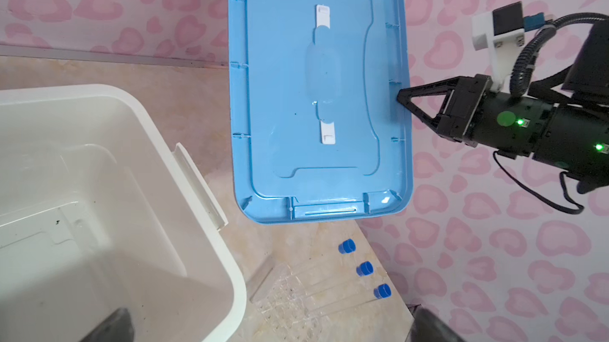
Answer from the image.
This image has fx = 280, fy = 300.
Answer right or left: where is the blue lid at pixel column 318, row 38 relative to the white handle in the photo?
right

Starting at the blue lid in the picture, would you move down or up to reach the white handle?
down

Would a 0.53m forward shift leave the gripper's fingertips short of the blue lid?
no

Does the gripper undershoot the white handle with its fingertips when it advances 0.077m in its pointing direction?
yes

